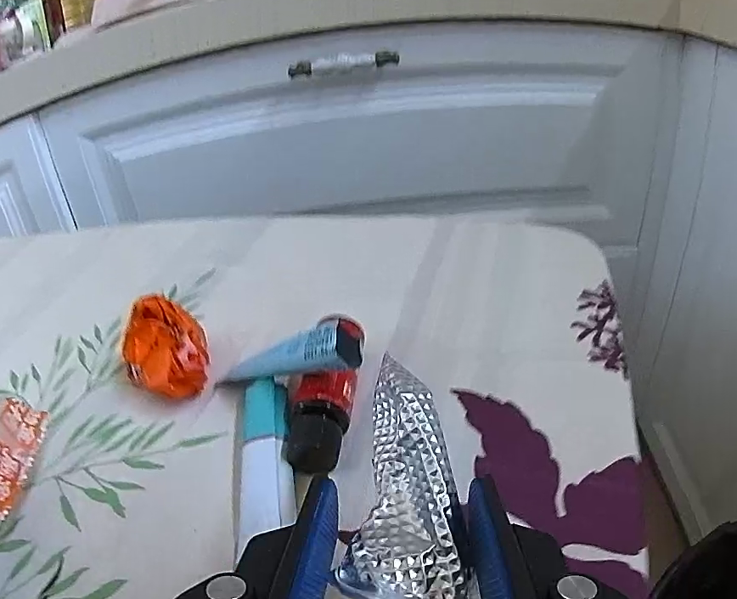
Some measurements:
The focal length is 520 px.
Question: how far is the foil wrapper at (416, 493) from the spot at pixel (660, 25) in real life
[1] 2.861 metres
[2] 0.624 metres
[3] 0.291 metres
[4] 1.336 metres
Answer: [2] 0.624 metres

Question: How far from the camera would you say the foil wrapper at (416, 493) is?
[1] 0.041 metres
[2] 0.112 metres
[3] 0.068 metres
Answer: [2] 0.112 metres

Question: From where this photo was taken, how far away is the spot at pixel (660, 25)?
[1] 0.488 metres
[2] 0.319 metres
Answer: [1] 0.488 metres

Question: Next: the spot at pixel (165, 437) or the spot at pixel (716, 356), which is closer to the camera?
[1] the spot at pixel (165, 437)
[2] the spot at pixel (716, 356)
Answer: [1] the spot at pixel (165, 437)

